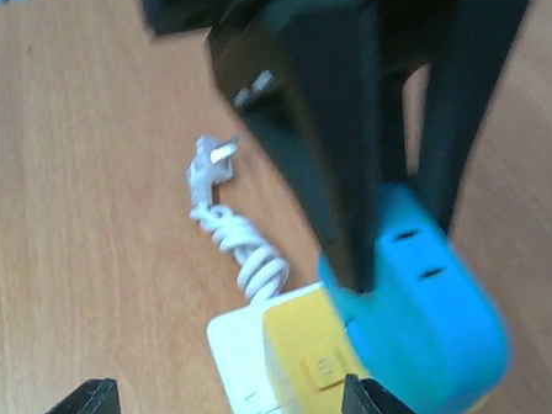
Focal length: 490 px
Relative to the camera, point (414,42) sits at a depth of 13 centimeters.
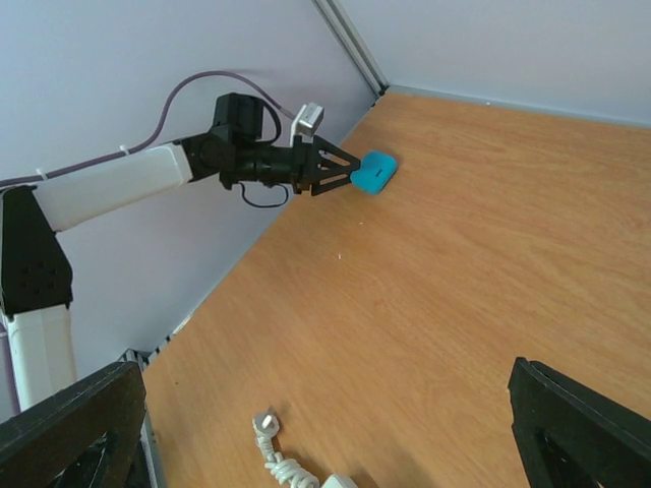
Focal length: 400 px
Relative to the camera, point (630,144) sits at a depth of 42 centimeters.
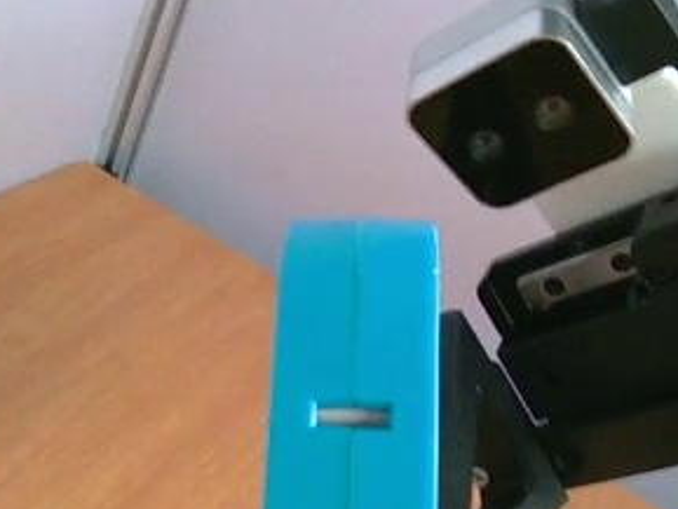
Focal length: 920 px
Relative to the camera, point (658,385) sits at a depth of 24 centimeters.
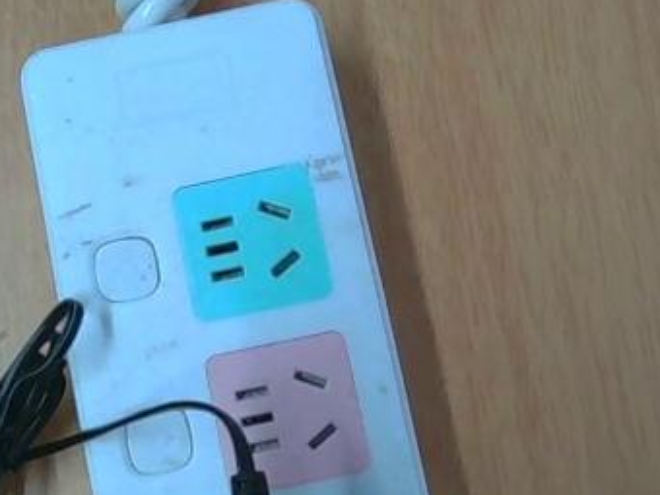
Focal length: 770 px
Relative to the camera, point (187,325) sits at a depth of 18 centimeters.
